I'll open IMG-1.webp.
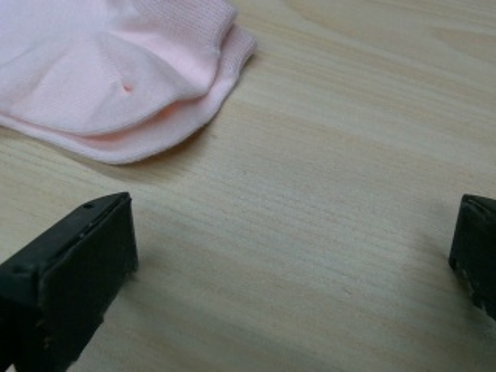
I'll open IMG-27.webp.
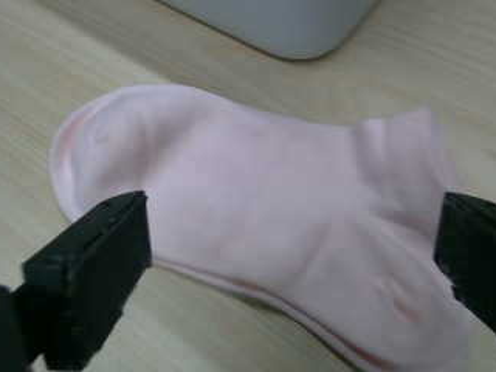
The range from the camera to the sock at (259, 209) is 150 millimetres.
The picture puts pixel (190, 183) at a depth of 159 millimetres.
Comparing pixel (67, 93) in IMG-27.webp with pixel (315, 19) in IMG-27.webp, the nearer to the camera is pixel (315, 19) in IMG-27.webp.
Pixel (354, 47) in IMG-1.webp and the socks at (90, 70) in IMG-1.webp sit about 108 millimetres from each other.
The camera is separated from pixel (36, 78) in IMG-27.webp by 196 millimetres.
